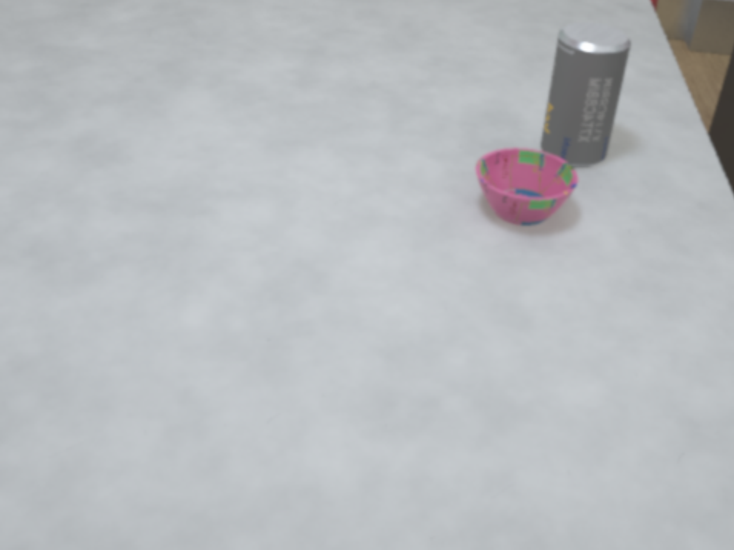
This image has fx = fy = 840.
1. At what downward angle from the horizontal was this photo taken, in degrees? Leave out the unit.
37
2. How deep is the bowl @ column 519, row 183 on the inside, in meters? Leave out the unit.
0.035
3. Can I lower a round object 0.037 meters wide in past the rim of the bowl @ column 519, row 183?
Yes
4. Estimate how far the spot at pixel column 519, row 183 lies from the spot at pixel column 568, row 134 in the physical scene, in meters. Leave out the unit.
0.076
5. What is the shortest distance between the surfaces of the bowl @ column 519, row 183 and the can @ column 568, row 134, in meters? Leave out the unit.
0.051
